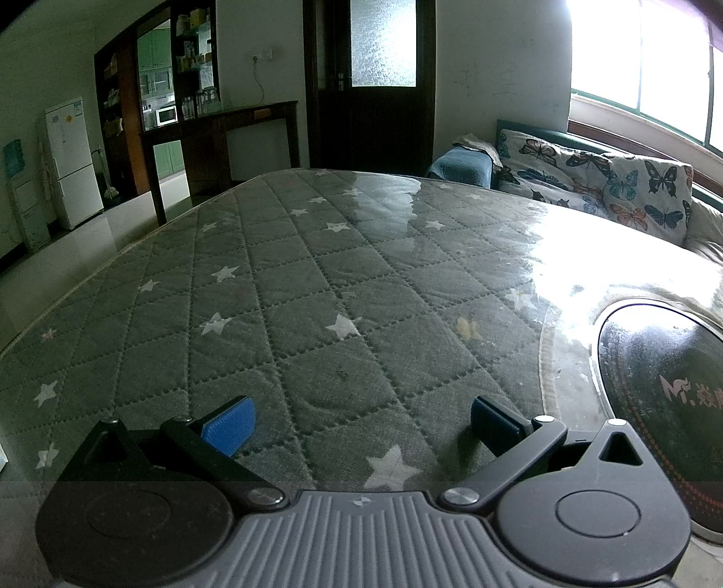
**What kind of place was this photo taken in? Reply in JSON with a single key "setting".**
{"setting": "home interior"}

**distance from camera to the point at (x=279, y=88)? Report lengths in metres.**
About 1.959m

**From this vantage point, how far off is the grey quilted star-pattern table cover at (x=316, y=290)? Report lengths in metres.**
About 0.258m

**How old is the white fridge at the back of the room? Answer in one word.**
Unknown

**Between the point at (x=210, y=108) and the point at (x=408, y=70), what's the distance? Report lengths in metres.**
About 1.512m

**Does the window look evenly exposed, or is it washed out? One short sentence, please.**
The window is washed out to a bright white.

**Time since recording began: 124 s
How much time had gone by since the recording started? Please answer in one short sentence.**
124 seconds had gone by since the recording started.

